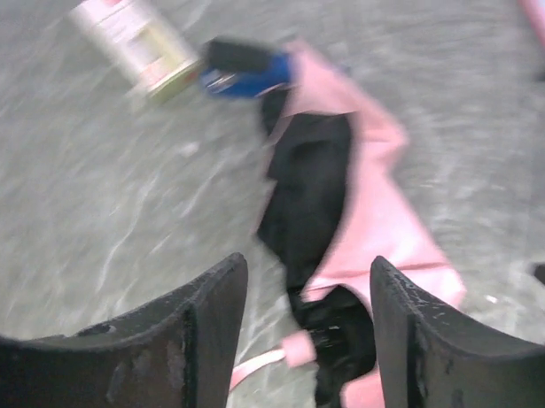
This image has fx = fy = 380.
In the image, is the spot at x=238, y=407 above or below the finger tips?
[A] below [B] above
[A] below
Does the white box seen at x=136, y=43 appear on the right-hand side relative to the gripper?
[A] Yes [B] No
[B] No
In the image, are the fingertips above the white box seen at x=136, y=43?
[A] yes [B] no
[B] no
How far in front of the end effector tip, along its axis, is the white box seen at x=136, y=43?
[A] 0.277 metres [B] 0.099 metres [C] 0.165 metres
[A] 0.277 metres
